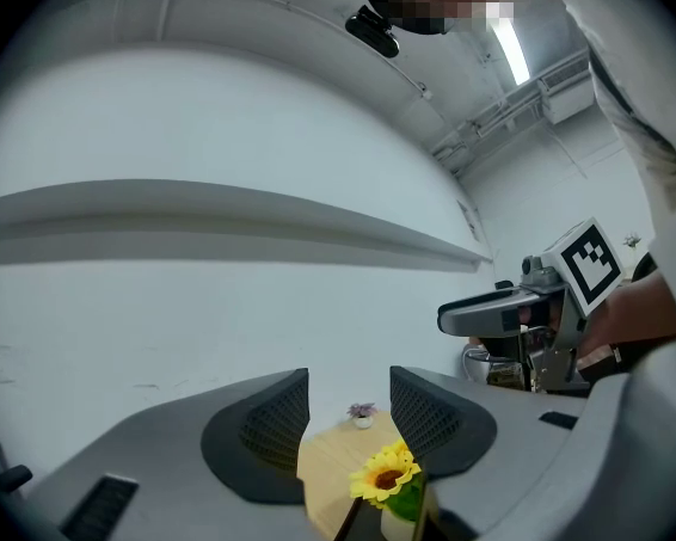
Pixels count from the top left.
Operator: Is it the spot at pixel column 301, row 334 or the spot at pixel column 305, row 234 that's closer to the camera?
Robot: spot at pixel column 301, row 334
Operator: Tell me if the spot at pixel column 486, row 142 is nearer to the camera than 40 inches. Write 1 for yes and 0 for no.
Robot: 0
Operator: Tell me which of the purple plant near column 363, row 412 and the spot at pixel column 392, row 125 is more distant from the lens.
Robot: spot at pixel column 392, row 125
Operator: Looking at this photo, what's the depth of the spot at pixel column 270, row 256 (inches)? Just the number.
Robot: 23.4
